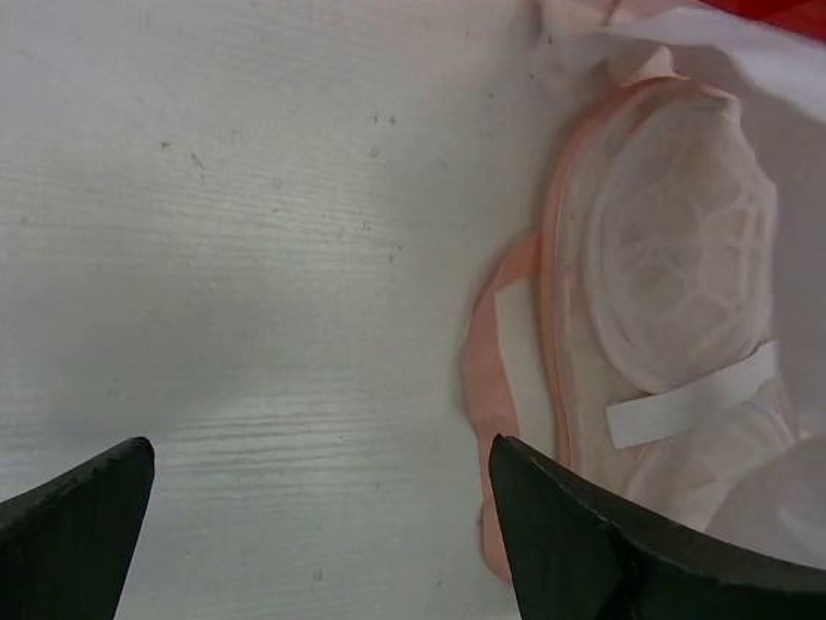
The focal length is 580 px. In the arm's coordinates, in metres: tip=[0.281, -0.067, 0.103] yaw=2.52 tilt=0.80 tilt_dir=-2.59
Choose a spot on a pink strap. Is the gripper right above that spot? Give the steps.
Pink strap: pixel (485, 371)
Where the gripper would land: (253, 382)
Error right in the picture ≈ 0.112 m
Error up in the picture ≈ -0.003 m
Picture right, in the arm's axes = (cos(yaw), sin(yaw)) = (cos(2.52), sin(2.52)) = (-0.813, 0.582)
Picture up, in the arm's axes = (-sin(yaw), cos(yaw)) = (-0.582, -0.813)
Move = error right × picture right + error up × picture up = 0.112 × (-0.813, 0.582) + (-0.003) × (-0.582, -0.813) = (-0.089, 0.068) m
Goal = tip + move = (0.281, -0.067) + (-0.089, 0.068) = (0.192, 0.001) m
Distance to move = √((-0.089)² + 0.068²) = 0.112 m
Lined up (within 0.02 m)? 0.112 ≥ 0.02, so no
